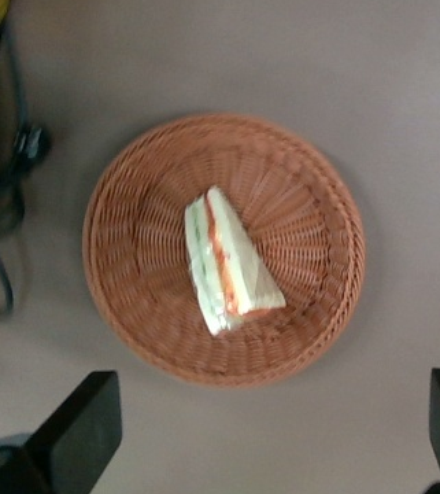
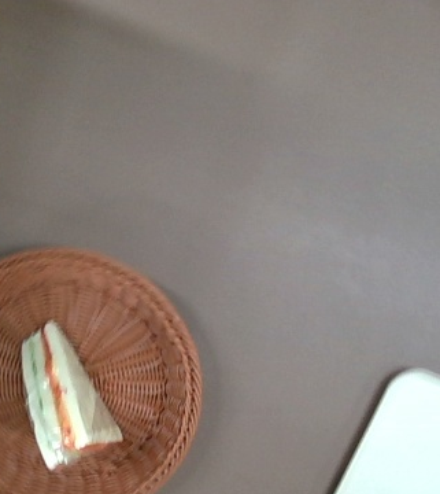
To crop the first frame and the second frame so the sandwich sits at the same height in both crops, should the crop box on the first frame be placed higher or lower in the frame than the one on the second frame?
higher
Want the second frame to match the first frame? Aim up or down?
down
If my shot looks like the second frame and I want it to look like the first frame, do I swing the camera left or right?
left
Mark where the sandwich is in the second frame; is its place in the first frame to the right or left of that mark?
right
